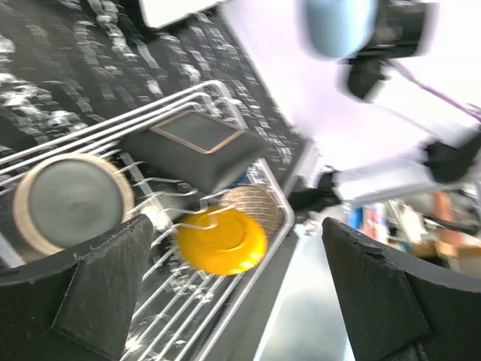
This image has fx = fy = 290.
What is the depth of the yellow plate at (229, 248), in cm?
47.5
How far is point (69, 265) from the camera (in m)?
0.078
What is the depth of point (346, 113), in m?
0.930
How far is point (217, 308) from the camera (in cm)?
54.0
